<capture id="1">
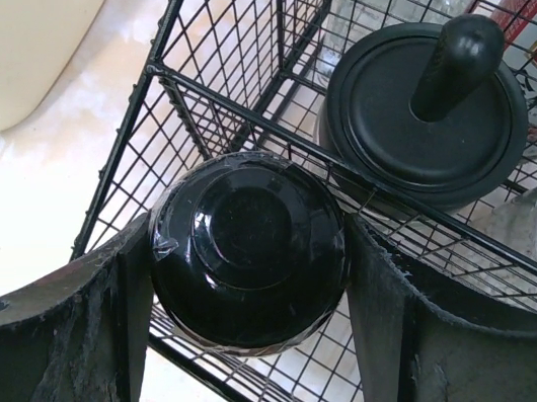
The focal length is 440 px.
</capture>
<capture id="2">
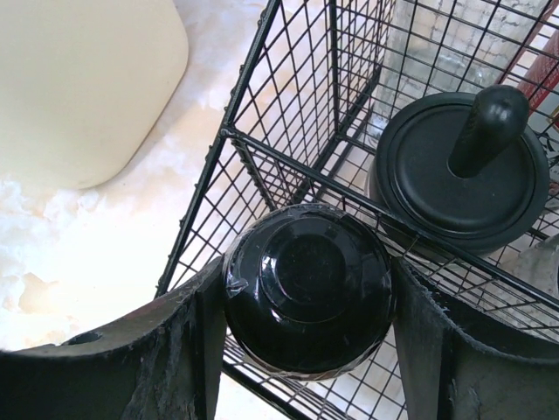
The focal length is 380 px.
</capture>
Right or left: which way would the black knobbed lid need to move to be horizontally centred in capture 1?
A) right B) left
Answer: B
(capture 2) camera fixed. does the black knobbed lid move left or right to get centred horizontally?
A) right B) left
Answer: B
